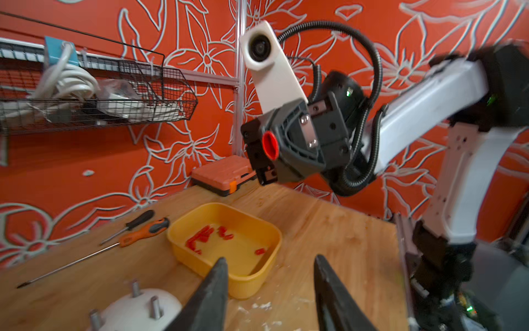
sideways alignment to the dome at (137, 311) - left: 15.1 centimetres
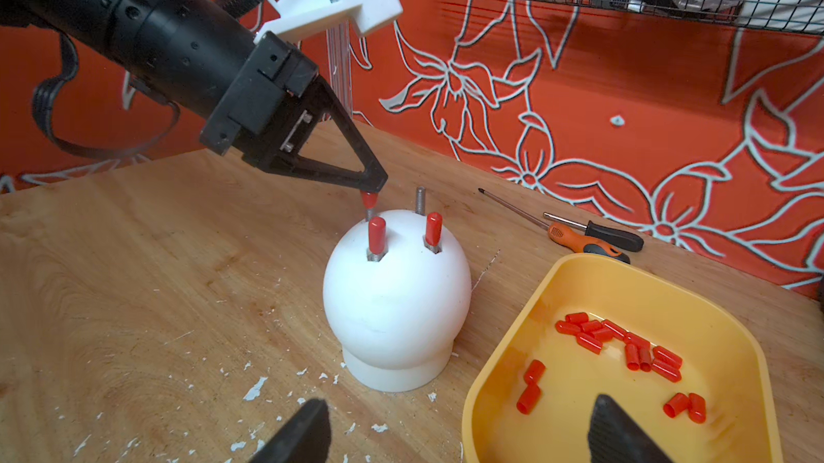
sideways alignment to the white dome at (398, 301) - left: 4.4 centimetres
